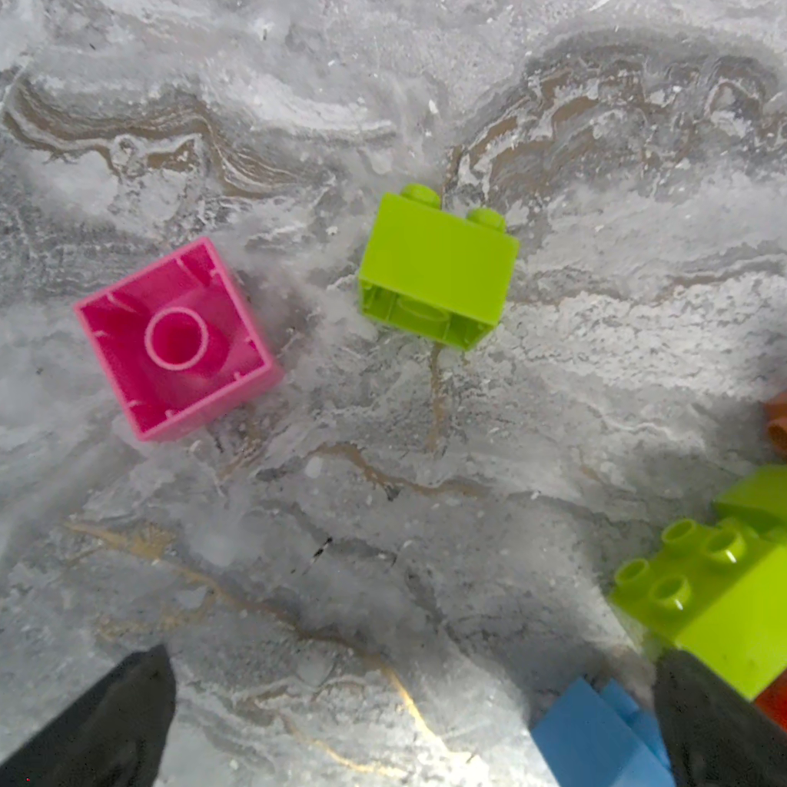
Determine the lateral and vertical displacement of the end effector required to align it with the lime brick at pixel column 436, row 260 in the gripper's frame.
right by 0.5 centimeters / up by 6.1 centimeters
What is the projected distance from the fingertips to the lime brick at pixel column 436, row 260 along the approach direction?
4.8 centimeters
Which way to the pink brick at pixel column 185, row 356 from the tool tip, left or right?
left
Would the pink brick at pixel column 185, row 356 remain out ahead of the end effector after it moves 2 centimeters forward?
yes
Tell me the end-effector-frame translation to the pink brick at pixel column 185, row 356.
left by 5.2 centimeters / up by 4.1 centimeters / forward by 4.7 centimeters
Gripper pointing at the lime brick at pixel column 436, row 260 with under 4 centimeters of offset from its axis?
no
